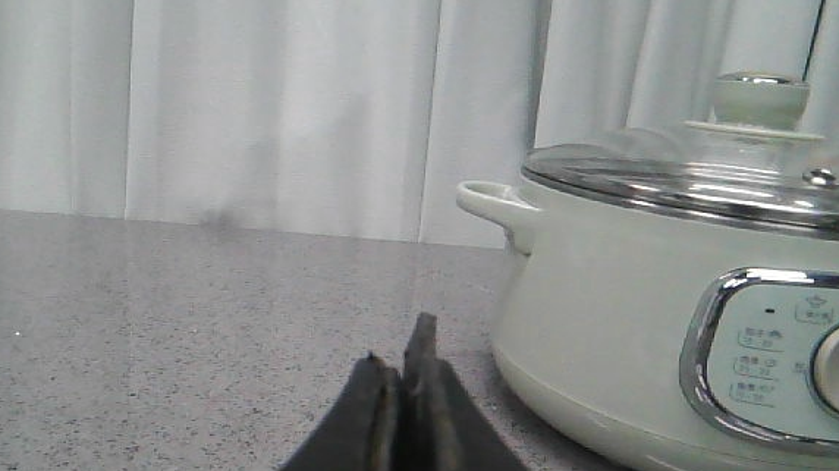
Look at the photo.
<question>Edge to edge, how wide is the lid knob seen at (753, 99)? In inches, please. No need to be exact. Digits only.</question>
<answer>1</answer>
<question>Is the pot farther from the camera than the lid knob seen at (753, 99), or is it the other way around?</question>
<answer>lid knob</answer>
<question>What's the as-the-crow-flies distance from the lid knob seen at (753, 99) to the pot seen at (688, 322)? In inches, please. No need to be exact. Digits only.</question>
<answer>6</answer>
